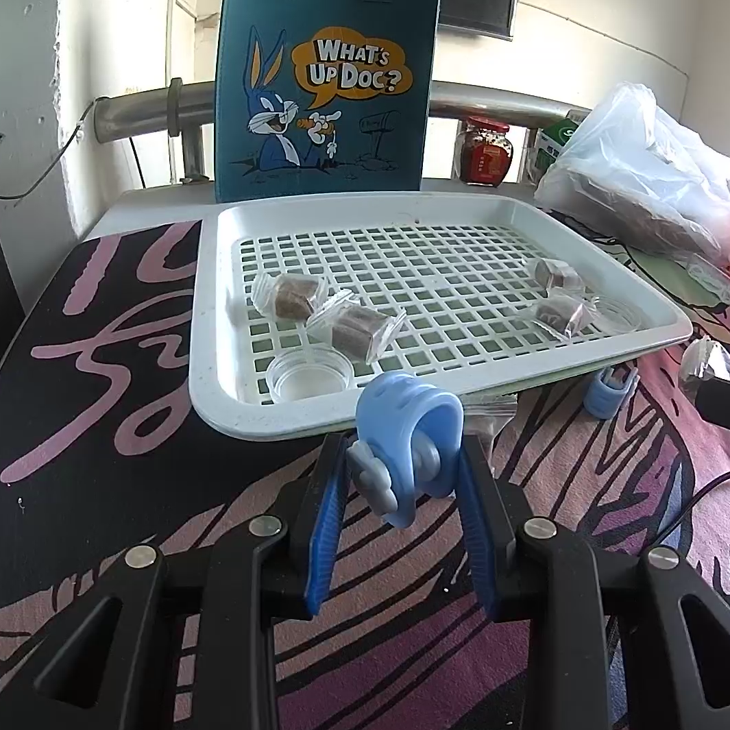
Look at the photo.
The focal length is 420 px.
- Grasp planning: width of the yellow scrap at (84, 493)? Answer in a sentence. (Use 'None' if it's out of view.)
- None
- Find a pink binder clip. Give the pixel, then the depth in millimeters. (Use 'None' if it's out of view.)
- None
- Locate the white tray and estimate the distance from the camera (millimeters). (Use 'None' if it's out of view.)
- (656, 330), 232 mm
